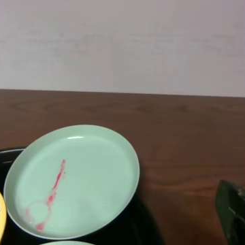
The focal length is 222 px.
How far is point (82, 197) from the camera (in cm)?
28.8
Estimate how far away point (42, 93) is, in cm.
63.5
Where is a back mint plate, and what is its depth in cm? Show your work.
Position in the image: (71, 179)
Endpoints: (7, 203), (137, 160)
Apparent size = sqrt((137 - 7)^2 + (203 - 160)^2) = 137 px
True size: about 17.8 cm
Depth = focal length * true size / apparent size = 222 * 17.8 / 137 = 28.8 cm
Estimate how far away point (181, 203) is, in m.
0.293
